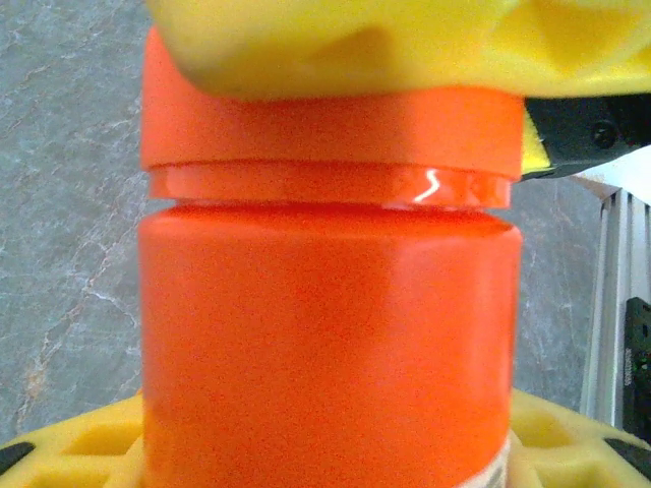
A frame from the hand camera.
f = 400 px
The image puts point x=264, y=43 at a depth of 4.0 cm.
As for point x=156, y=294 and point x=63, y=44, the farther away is point x=63, y=44.
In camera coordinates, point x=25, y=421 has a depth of 22.2 cm.
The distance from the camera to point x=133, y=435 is 7.1 cm.
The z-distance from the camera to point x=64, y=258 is 27.5 cm.
